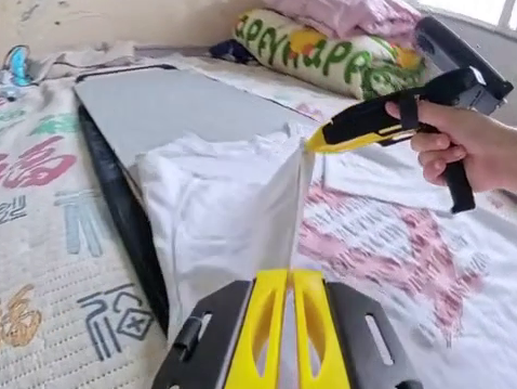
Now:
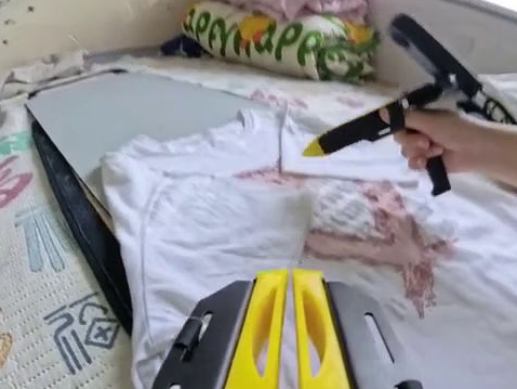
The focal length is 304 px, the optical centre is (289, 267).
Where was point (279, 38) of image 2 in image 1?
[328, 54]
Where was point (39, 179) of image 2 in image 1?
[83, 163]
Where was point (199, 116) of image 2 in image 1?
[245, 122]
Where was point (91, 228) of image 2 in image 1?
[131, 218]
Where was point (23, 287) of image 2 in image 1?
[58, 267]
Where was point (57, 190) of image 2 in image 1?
[101, 176]
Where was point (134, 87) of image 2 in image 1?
[182, 84]
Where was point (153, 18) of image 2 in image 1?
[205, 20]
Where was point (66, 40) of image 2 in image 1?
[118, 30]
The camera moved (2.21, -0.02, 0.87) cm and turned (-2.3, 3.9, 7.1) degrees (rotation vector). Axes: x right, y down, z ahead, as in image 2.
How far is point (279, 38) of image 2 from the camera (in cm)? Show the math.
Match in image 1: (328, 54)
Lens distortion: too large to triangulate
Depth: about 151.9 cm
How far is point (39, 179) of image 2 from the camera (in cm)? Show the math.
Match in image 1: (83, 163)
Lens distortion: too large to triangulate
Depth: about 52.2 cm
